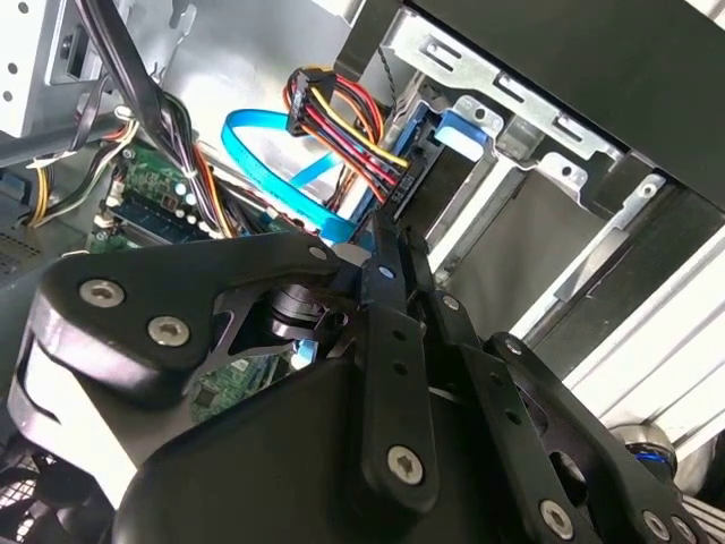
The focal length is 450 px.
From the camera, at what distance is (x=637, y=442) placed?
0.383 metres

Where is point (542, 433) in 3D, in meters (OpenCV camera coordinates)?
(0.043, 0.038, 0.104)

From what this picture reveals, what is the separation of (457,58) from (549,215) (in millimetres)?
125

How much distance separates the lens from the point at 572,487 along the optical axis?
0.097 metres

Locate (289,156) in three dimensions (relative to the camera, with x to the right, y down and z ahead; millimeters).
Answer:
(-50, -80, 319)

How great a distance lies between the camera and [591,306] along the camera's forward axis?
0.511 feet

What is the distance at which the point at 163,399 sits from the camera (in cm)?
6.7

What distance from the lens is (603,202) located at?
5.70 inches

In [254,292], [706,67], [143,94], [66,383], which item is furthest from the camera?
[143,94]

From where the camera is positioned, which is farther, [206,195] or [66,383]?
[206,195]

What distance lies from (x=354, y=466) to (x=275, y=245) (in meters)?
0.057

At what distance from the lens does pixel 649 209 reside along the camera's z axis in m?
0.144

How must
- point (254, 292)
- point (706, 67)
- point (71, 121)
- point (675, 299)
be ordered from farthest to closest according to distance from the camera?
point (675, 299)
point (71, 121)
point (706, 67)
point (254, 292)

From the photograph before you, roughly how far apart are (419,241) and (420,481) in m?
0.101

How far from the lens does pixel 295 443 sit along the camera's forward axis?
2.60 inches

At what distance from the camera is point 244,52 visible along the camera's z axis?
291 mm

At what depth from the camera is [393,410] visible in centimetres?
7.1

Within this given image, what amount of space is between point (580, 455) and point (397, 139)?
0.380 ft

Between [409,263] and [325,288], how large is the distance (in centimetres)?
3.9

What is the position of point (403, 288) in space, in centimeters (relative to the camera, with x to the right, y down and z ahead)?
(1.1, 0.5, 11.8)

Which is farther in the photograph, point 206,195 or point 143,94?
point 206,195

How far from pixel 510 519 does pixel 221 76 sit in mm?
309

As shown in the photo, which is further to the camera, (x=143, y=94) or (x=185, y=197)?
(x=185, y=197)
